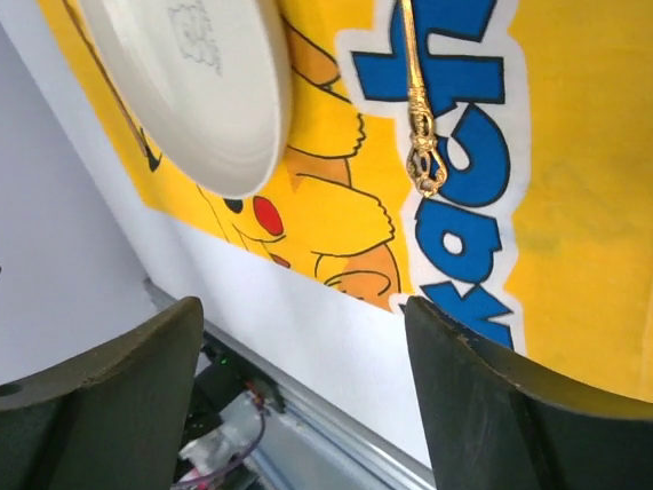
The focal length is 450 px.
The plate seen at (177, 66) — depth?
29.4 cm.
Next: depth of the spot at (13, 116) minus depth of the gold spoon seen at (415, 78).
46.2 cm.
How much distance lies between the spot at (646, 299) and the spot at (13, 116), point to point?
77.6 cm.
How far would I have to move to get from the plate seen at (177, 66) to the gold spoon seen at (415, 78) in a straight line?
18.6 cm.
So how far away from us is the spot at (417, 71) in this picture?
17.5 cm.
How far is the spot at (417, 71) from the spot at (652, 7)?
7.6 cm.
